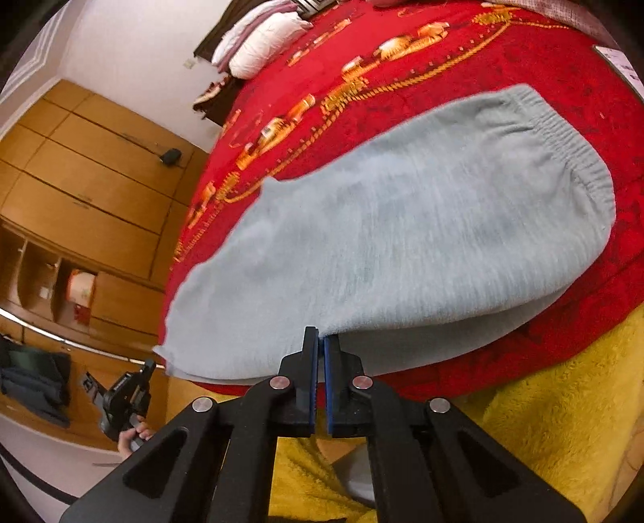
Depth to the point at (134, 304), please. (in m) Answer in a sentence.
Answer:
Along the camera's viewing axis, the point at (134, 304) is 1.465 m out.
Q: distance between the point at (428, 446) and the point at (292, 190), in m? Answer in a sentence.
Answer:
The segment joining the point at (428, 446) and the point at (292, 190) has a length of 0.241 m.
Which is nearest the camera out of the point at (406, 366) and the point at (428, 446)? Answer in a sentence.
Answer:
Comparing how far the point at (406, 366) and the point at (428, 446) are from the camera, the nearer is the point at (428, 446).
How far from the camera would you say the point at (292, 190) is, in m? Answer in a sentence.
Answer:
The photo places the point at (292, 190) at a depth of 0.246 m.
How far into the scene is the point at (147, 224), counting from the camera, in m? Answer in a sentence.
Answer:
In this image, the depth of the point at (147, 224) is roughly 1.606 m.
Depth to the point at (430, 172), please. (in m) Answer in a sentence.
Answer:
Seen from the camera, the point at (430, 172) lies at a depth of 0.149 m.
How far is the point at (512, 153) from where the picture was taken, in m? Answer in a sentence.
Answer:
In camera coordinates, the point at (512, 153) has a depth of 0.102 m.
